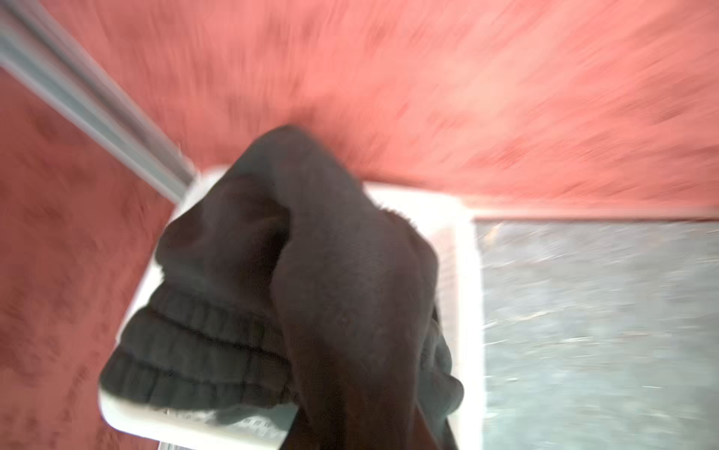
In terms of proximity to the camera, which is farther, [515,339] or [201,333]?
[515,339]

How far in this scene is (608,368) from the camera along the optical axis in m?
0.327

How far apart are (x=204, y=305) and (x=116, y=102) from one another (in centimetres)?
26.5

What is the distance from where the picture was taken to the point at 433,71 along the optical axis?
227 millimetres

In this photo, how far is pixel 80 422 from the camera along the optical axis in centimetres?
24.9

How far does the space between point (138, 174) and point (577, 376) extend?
0.605 m

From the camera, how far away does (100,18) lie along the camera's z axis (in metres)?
0.197

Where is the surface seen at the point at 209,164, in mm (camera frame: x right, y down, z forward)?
(-207, -77, 356)

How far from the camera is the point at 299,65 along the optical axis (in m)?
0.226

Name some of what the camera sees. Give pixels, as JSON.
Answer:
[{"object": "ribbed elastic waistband", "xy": [195, 347]}]

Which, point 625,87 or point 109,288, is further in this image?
point 109,288

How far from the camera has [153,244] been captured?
1.102ft

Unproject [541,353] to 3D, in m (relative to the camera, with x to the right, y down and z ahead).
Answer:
(0.246, 0.162, 0.336)

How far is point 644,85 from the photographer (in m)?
0.233

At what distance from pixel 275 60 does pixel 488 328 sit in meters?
0.392

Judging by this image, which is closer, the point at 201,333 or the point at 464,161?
the point at 201,333

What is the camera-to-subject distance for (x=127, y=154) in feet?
0.949

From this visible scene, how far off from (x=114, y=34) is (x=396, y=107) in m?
0.249
